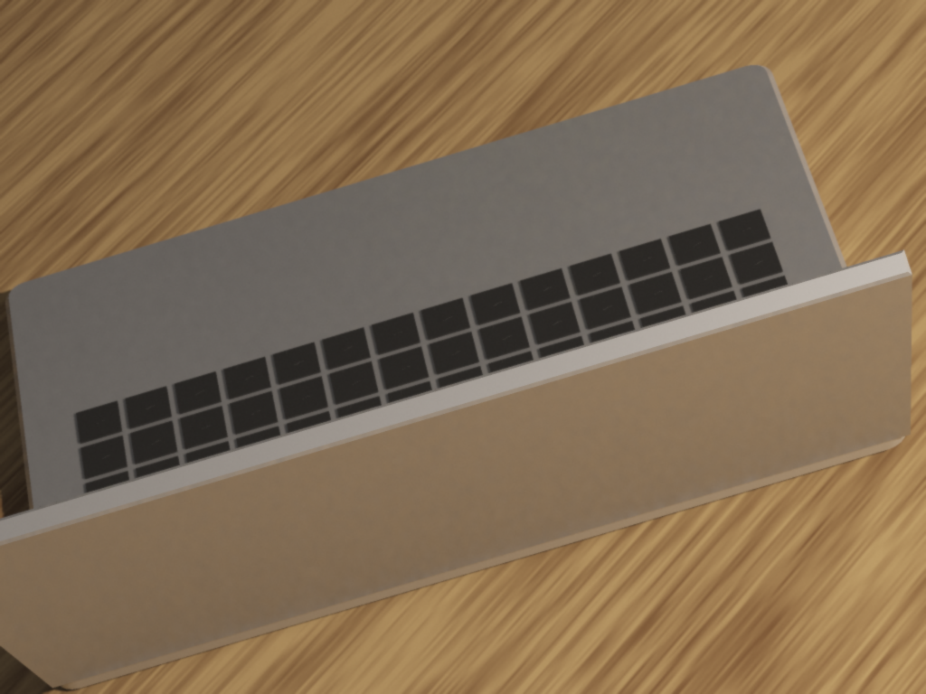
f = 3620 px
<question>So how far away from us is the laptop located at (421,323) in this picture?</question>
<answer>4.4 ft</answer>
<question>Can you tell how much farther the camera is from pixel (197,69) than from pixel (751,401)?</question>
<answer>1.1 ft</answer>
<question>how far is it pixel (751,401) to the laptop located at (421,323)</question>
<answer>0.7 ft</answer>
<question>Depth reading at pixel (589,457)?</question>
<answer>3.8 ft</answer>
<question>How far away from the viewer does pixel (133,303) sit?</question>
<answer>4.5 ft</answer>
